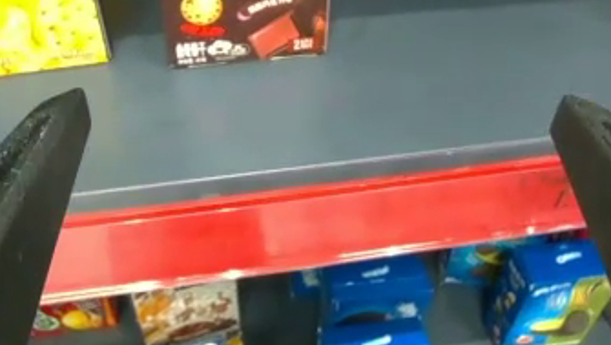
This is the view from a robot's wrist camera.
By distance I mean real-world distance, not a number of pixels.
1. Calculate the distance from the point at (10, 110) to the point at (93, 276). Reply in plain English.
The 3D distance between the point at (10, 110) and the point at (93, 276) comes to 10.3 centimeters.
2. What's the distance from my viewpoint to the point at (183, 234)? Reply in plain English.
The point at (183, 234) has a depth from the camera of 26.3 centimeters.
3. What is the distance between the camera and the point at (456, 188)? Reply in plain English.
In camera coordinates, the point at (456, 188) has a depth of 28.5 centimeters.
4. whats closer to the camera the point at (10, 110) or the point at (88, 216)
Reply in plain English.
The nearer to the camera, of the point at (10, 110) and the point at (88, 216), is the point at (88, 216).
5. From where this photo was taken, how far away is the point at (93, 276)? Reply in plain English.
The point at (93, 276) lies at roughly 26.2 centimeters from the camera.
